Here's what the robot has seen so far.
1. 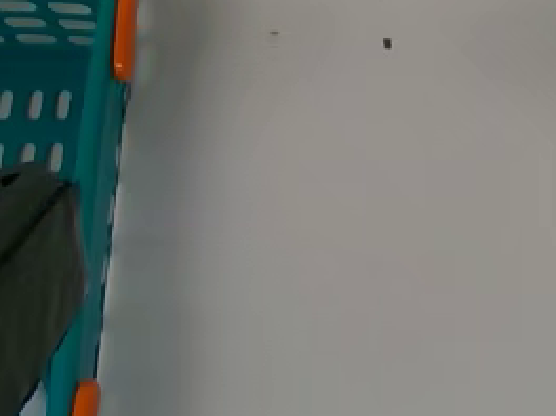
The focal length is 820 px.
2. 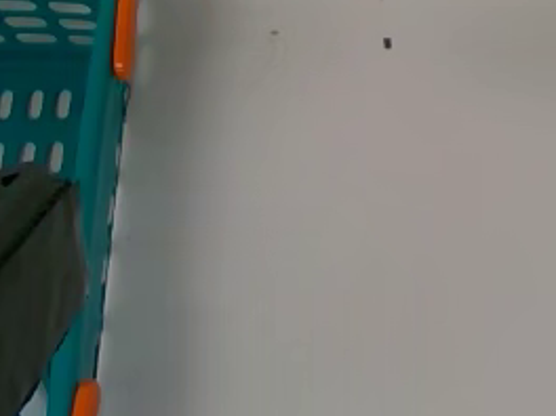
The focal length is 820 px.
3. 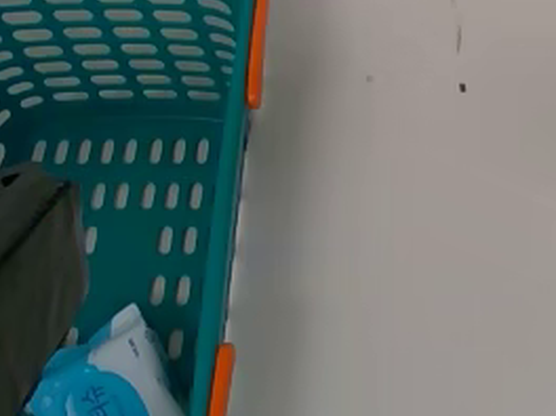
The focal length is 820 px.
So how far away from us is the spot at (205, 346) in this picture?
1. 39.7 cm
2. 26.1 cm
1.
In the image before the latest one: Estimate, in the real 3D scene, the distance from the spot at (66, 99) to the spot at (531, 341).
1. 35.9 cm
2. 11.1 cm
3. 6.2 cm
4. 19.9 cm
1.
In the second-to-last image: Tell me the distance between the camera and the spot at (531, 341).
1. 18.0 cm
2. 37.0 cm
2.
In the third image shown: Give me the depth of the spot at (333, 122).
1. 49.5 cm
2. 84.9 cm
1.
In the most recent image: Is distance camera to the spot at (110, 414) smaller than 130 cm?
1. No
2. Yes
2.
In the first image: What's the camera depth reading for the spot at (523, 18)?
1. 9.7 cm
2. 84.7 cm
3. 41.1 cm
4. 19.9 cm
3.
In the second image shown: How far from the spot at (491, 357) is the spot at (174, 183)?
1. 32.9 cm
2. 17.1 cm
2.
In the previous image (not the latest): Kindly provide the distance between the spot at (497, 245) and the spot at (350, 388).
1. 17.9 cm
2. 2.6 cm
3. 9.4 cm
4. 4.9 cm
3.
